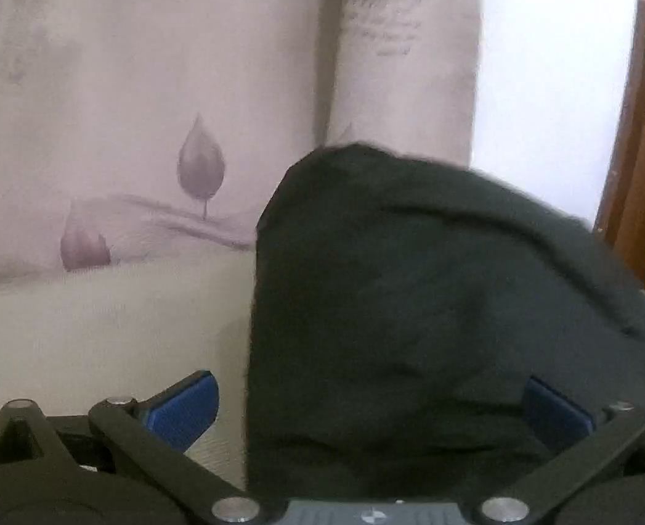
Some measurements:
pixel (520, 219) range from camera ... 229mm
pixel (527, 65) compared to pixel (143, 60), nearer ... pixel (143, 60)
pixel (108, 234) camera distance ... 443mm
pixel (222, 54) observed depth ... 421mm
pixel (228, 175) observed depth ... 482mm
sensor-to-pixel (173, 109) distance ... 424mm
